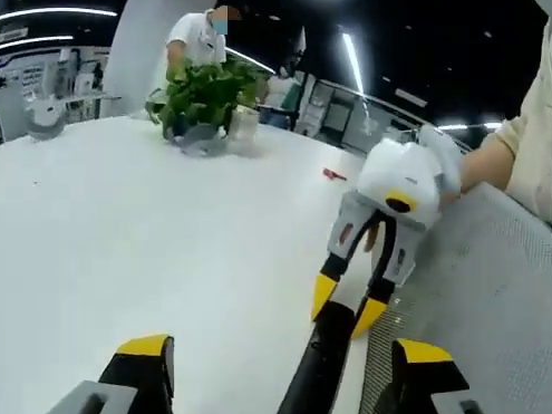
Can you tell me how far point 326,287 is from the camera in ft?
0.703

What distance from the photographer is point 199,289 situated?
0.711 feet

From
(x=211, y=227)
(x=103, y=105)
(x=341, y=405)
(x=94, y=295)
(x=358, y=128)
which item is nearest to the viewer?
(x=341, y=405)

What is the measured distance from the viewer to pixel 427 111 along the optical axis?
12.908 feet

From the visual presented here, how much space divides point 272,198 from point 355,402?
0.383 metres

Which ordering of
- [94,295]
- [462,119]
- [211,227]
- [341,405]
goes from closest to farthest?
1. [341,405]
2. [94,295]
3. [211,227]
4. [462,119]

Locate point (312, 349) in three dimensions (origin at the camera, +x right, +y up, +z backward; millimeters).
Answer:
(31, -122, -173)

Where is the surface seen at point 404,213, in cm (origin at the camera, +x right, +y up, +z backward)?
(11.4, -0.4, -18.8)

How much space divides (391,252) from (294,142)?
109.3cm

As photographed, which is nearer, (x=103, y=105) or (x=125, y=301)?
(x=125, y=301)

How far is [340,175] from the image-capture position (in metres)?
0.784

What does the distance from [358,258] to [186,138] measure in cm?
49.3

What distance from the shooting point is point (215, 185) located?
45.1 centimetres

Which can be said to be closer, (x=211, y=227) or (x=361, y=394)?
(x=361, y=394)

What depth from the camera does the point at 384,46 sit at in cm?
291.9

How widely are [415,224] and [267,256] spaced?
0.598 feet

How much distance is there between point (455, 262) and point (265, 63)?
4995mm

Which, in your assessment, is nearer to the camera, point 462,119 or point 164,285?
point 164,285

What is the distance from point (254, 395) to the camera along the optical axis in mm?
134

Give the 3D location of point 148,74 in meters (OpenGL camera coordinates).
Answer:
(-1.434, 1.518, -2.064)

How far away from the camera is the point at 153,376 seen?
0.063 m

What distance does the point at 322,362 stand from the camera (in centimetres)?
16.1

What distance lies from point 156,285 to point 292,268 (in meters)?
0.164
